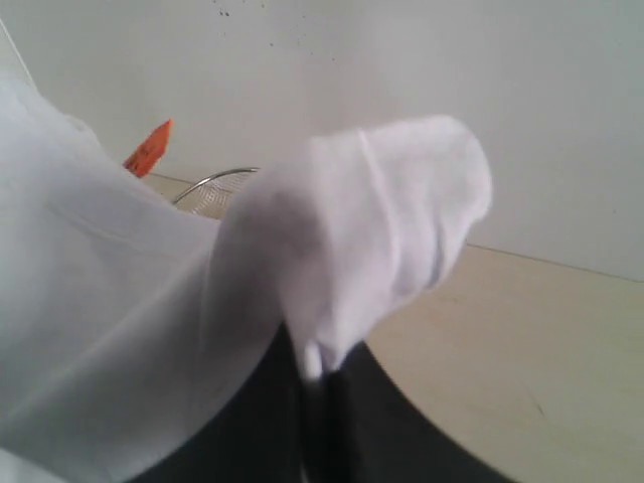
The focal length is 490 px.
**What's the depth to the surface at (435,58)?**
Roughly 54.8 cm from the viewpoint.

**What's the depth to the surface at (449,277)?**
Roughly 67.1 cm from the viewpoint.

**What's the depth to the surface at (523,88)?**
Roughly 52.2 cm from the viewpoint.

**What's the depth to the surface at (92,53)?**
Roughly 82.6 cm from the viewpoint.

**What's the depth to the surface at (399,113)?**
Roughly 61.6 cm from the viewpoint.

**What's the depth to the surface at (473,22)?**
Roughly 50.2 cm from the viewpoint.

